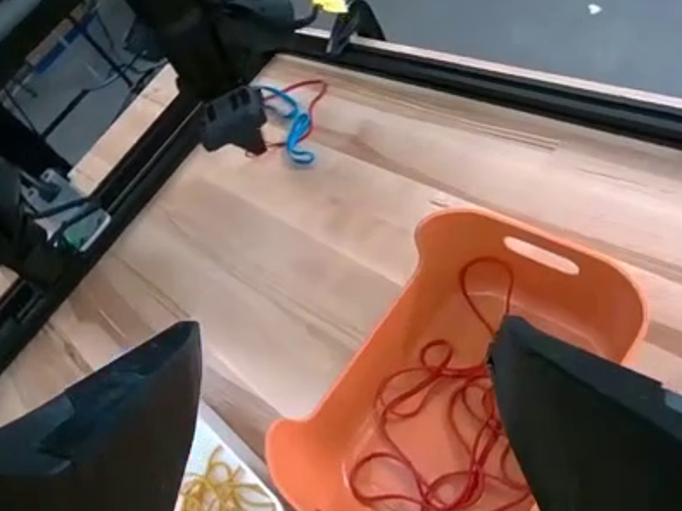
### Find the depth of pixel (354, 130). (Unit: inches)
21.9 in

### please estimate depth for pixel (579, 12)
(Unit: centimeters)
170.7 cm

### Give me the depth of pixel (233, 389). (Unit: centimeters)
45.9 cm

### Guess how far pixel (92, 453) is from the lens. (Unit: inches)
2.4 in

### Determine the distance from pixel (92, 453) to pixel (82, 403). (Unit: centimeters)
1.1 cm

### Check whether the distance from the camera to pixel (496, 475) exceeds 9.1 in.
Yes

